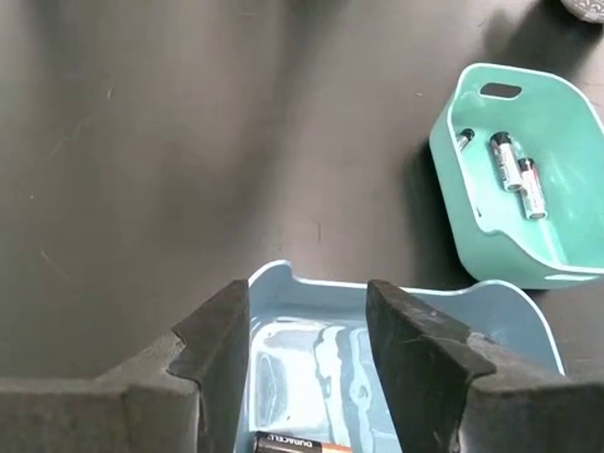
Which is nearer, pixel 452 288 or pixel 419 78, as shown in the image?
pixel 452 288

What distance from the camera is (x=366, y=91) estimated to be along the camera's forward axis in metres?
0.339

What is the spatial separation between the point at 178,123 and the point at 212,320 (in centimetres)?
22.5

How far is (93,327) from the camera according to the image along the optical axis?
0.662 ft

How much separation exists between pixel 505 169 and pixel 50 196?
315 mm

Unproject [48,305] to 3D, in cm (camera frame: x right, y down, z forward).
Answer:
(-13.3, 4.1, 20.0)

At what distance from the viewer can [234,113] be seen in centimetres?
29.0

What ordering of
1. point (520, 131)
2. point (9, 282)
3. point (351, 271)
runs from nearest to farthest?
point (9, 282), point (351, 271), point (520, 131)

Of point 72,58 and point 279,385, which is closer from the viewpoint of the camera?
point 279,385

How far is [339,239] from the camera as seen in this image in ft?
0.875

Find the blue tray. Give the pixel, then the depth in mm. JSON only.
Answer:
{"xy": [345, 374], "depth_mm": 222}

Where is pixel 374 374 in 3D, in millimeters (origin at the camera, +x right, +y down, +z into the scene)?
(39, 80, 225)

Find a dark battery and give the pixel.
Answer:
[290,443]

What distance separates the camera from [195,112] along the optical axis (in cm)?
28.1

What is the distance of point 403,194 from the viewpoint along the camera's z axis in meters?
0.298

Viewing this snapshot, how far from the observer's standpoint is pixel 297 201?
0.271 metres

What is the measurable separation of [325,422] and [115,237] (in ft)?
0.499

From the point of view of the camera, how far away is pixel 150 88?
0.920 ft

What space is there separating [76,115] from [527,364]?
0.917 ft
